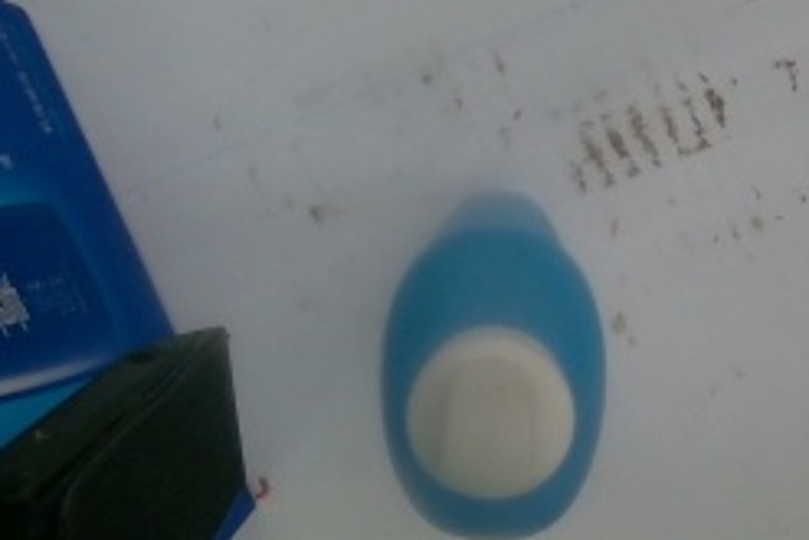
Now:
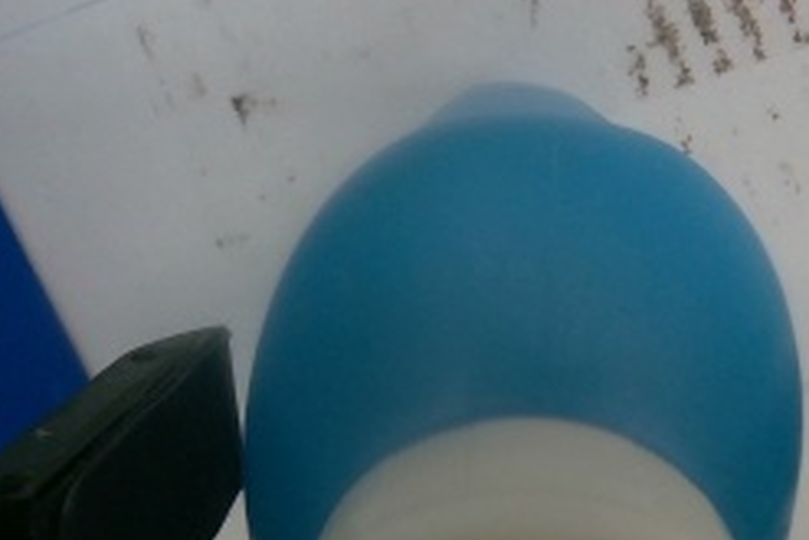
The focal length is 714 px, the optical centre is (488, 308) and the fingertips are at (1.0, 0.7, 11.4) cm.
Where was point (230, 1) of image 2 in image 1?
[309, 147]
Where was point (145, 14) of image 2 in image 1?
[254, 158]
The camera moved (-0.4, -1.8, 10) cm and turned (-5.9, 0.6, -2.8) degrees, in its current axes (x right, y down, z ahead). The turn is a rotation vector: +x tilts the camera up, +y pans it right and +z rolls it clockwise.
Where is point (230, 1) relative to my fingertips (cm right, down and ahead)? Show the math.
Same point in image 1: (309, 147)
Lens distortion: small
Corrected for the turn = (309, 147) rotated by (5.9, -0.6, 2.8) degrees = (306, 58)
Parallax in x = 306 - 230 = 76 px
Pixels from centre = 306 - 488 = -182 px
Depth = (focal length * move right - pixels from centre * move ahead) / parallax = (714 * (-0.4) - (-182) * 10) / 76 = (-285.6 - (-1820)) / 76 = 1534.4 / 76 = 20.2 cm
Right of the camera = (x - centre x) * depth / focal length = (230 - 488) * 20.2 / 714 = -7.3 cm
Down from the camera = (y - centre y) * depth / focal length = (1 - 308) * 20.2 / 714 = -8.7 cm
Offset = (right, down, depth) - fingertips = (-7.3, -8.7, 20.2) - (1.0, 0.7, 11.4) = (-8.3, -9.4, 8.8) cm
Between the fingers? no
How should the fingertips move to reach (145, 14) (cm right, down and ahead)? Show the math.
Same point in image 1: (254, 158)
Lens distortion: small
Corrected for the turn = (254, 158) rotated by (5.9, -0.6, 2.8) degrees = (249, 67)
Parallax in x = 249 - 145 = 104 px
Pixels from centre = 249 - 488 = -239 px
Depth = (focal length * move right - pixels from centre * move ahead) / parallax = (714 * (-0.4) - (-239) * 10) / 104 = (-285.6 - (-2390)) / 104 = 2104.4 / 104 = 20.2 cm
Right of the camera = (x - centre x) * depth / focal length = (145 - 488) * 20.2 / 714 = -9.7 cm
Down from the camera = (y - centre y) * depth / focal length = (14 - 308) * 20.2 / 714 = -8.3 cm
Offset = (right, down, depth) - fingertips = (-9.7, -8.3, 20.2) - (1.0, 0.7, 11.4) = (-10.7, -9.0, 8.8) cm
Between the fingers? no
